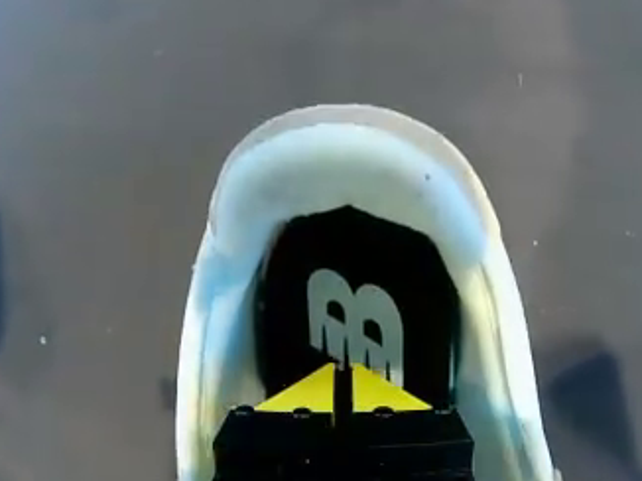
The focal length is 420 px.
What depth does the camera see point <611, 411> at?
About 15.4 centimetres.
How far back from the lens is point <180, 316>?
Depth: 17.9 centimetres.
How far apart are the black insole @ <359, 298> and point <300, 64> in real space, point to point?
Somewhere around 13.1 centimetres.
